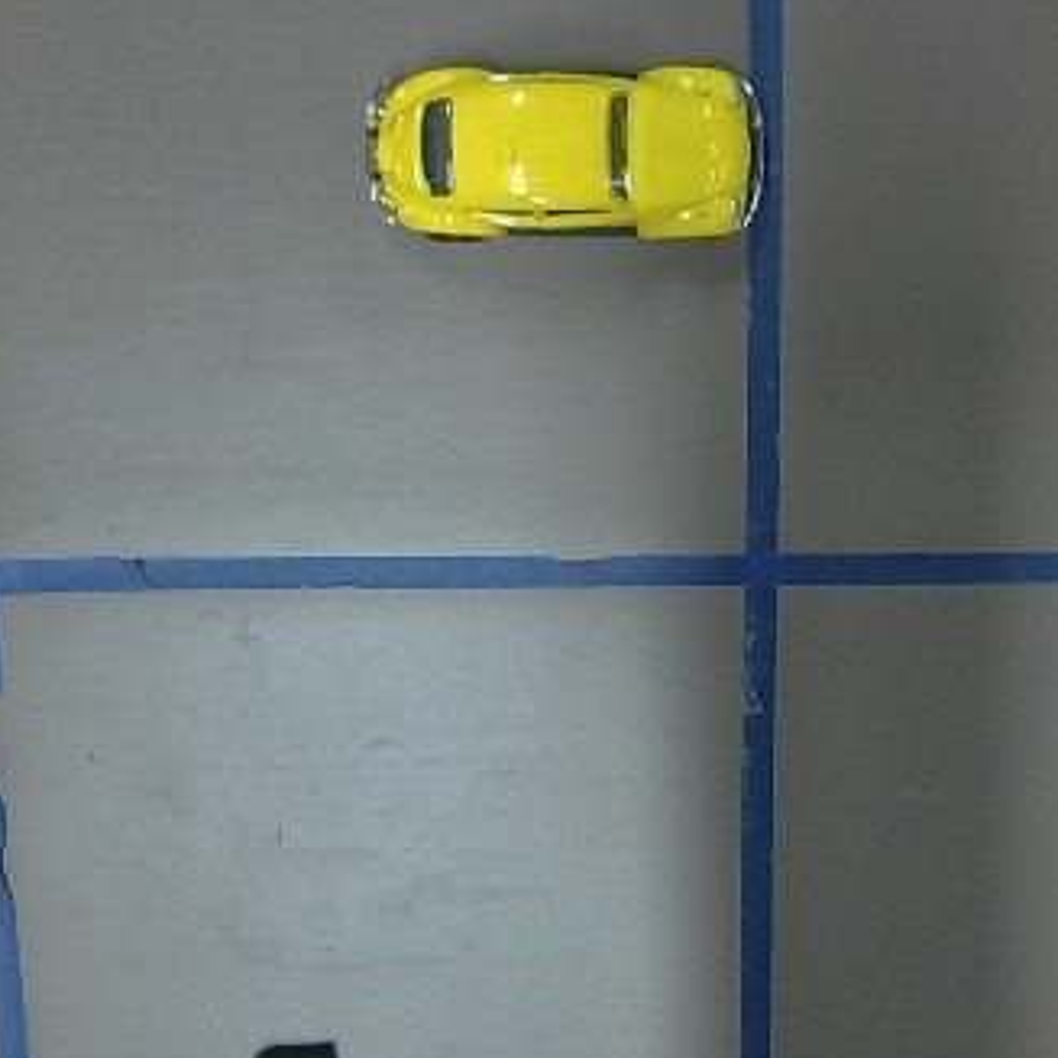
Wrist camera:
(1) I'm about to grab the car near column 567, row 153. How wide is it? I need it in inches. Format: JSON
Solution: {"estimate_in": 1.7}
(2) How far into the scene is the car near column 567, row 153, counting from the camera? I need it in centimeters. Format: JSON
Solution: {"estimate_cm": 41.4}
